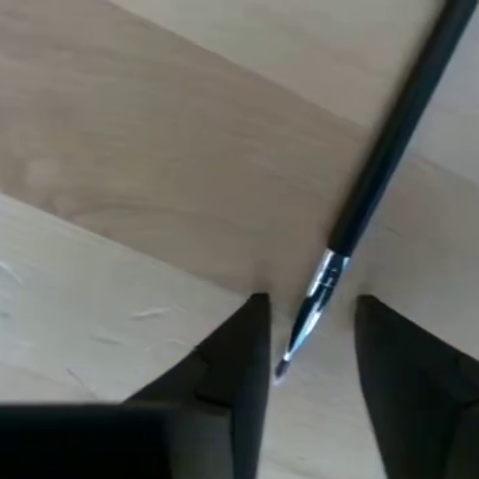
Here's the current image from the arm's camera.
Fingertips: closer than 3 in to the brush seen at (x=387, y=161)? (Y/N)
Y
